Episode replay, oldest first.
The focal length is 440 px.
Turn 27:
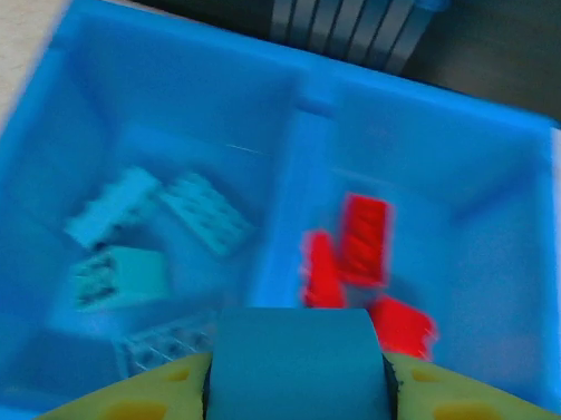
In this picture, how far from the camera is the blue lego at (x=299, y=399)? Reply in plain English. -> The camera is separated from the blue lego at (x=299, y=399) by 2.8 in.
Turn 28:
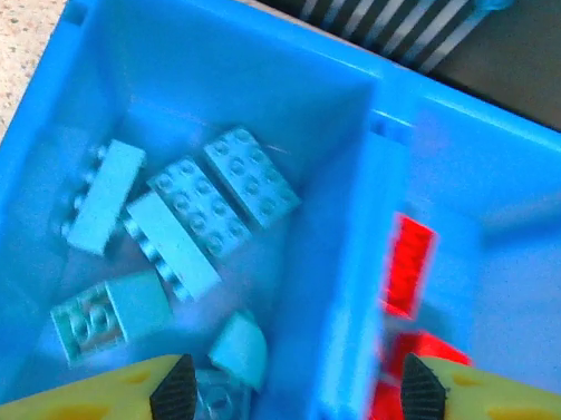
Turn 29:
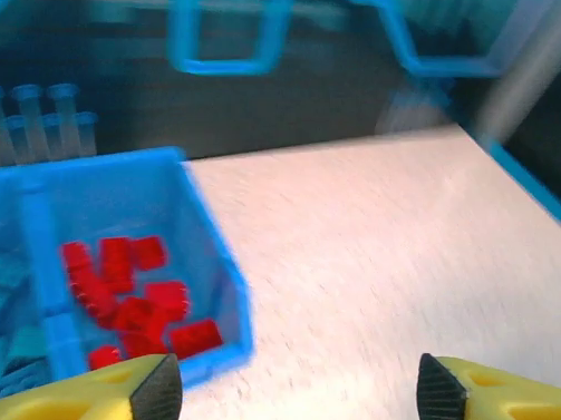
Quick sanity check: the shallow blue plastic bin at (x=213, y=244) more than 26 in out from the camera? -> No
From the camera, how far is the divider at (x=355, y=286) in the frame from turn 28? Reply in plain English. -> The estimated depth of the divider at (x=355, y=286) in the frame from turn 28 from the camera is 7.3 in.
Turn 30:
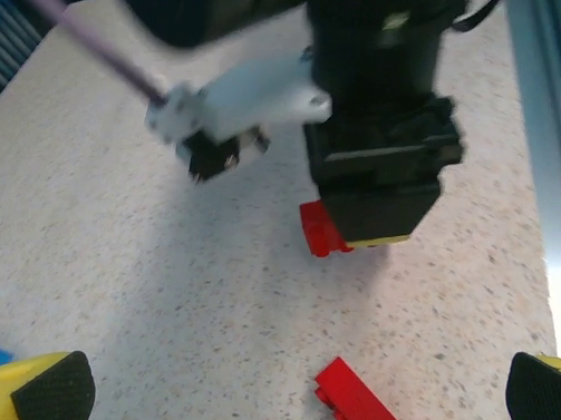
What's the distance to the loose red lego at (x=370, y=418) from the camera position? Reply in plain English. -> From where the picture was taken, the loose red lego at (x=370, y=418) is about 8.6 in away.
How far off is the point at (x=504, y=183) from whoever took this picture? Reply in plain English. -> The point at (x=504, y=183) sits 11.9 in from the camera.
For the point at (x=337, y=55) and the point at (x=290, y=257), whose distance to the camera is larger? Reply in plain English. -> From the camera's viewpoint, the farther of the point at (x=337, y=55) and the point at (x=290, y=257) is the point at (x=290, y=257).
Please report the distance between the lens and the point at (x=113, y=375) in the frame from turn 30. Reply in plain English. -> The z-distance from the camera to the point at (x=113, y=375) in the frame from turn 30 is 12.6 in.
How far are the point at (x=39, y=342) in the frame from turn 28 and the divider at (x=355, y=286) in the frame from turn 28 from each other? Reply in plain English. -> Measured in 3D, the distance from the point at (x=39, y=342) in the frame from turn 28 to the divider at (x=355, y=286) in the frame from turn 28 is 7.2 in.
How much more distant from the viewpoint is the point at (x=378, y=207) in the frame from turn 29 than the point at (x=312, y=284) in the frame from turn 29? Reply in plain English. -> The camera's distance to the point at (x=378, y=207) in the frame from turn 29 is greater than its distance to the point at (x=312, y=284) in the frame from turn 29 by 5.1 in.
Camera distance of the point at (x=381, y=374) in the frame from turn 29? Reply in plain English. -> The distance between the lens and the point at (x=381, y=374) in the frame from turn 29 is 18.9 in.
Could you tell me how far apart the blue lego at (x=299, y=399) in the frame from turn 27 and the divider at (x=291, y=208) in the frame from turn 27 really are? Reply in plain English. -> The Euclidean distance from the blue lego at (x=299, y=399) in the frame from turn 27 to the divider at (x=291, y=208) in the frame from turn 27 measures 6.1 in.
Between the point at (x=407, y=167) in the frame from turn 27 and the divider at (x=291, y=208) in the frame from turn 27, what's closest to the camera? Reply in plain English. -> Weighing the point at (x=407, y=167) in the frame from turn 27 against the divider at (x=291, y=208) in the frame from turn 27 for camera distance, the nearer is the divider at (x=291, y=208) in the frame from turn 27.
